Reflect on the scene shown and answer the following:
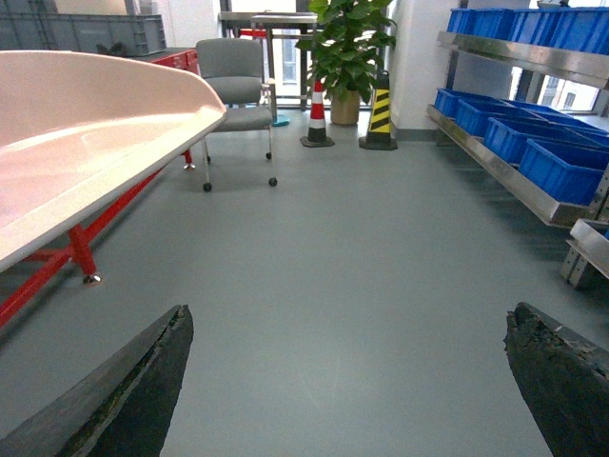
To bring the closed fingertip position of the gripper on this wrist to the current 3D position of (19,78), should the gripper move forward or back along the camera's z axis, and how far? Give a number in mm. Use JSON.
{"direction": "forward", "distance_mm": 175}

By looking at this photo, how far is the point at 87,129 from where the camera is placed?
296mm

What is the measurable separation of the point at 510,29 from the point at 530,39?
317mm

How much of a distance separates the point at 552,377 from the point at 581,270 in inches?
79.09

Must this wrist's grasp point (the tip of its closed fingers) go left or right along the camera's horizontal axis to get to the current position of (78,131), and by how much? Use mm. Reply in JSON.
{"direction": "left", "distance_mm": 188}

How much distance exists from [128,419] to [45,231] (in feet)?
0.50

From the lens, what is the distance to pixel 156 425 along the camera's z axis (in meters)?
0.08

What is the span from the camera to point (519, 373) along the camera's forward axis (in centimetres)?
9.1

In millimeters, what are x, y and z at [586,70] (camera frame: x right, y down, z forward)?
(1077, -648, 1469)

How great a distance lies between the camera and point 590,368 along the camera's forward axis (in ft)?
0.25

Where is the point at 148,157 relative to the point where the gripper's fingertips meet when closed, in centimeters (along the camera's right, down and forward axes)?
(-11.3, -7.4, 14.5)

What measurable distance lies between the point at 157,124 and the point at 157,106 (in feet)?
0.06

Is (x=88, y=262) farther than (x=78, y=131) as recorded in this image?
Yes

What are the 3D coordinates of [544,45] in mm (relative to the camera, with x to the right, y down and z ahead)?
(1120, -917, 1799)

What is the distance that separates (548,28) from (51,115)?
7.122ft

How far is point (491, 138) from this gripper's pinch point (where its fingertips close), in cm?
253.5

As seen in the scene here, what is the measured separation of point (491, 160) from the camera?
223.6 cm

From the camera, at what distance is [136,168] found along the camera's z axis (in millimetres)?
235

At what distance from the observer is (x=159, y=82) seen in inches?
11.98

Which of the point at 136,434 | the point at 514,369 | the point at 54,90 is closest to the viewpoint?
the point at 136,434

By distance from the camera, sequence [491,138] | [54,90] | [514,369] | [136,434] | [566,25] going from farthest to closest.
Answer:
[491,138] → [566,25] → [54,90] → [514,369] → [136,434]

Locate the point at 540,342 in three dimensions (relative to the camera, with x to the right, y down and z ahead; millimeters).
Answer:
(52, 24, 86)

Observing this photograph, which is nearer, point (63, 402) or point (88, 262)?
point (63, 402)

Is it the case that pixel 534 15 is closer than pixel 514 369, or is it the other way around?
pixel 514 369

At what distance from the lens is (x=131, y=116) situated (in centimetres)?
30.7

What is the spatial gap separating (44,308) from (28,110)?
167.1 cm

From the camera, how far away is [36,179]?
9.84 inches
